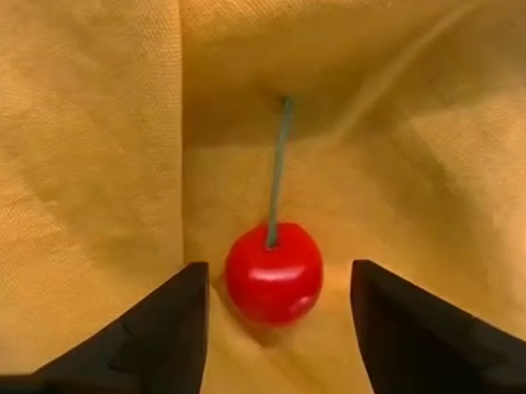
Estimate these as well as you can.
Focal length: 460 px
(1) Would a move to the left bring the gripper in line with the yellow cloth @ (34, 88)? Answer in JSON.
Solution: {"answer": true}
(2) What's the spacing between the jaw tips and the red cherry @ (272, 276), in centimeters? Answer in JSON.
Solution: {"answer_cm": 0.4}
